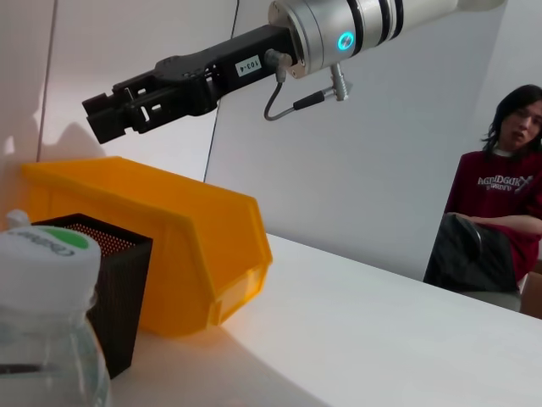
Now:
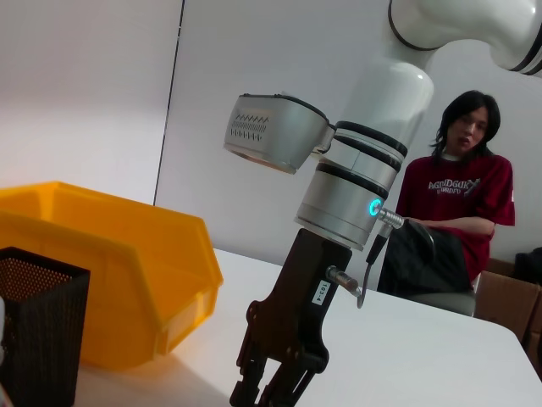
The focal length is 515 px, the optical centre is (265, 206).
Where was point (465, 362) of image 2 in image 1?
[513, 356]
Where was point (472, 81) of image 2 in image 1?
[529, 75]
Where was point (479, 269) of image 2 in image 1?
[527, 269]
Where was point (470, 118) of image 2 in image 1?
[526, 111]
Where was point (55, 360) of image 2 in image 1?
[118, 321]
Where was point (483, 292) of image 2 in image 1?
[529, 294]
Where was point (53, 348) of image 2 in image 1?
[117, 310]
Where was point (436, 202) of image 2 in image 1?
[485, 198]
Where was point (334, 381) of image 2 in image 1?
[380, 365]
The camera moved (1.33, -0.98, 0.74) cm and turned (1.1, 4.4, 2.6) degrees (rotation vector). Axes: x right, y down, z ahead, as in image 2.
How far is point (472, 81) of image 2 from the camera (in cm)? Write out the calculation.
Match in image 1: (529, 75)
Lens distortion: small
Without the rotation = (529, 75) rotated by (-1.1, -4.4, -2.6) degrees = (474, 79)
Parallax in x = 474 - 472 = 2 px, too small to triangulate
Depth ≈ 272.2 cm
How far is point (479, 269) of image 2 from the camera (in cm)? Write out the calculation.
Match in image 1: (527, 269)
Lens distortion: small
Without the rotation = (527, 269) rotated by (-1.1, -4.4, -2.6) degrees = (482, 266)
Parallax in x = 482 - 479 = 3 px, too small to triangulate
Depth ≈ 215.4 cm
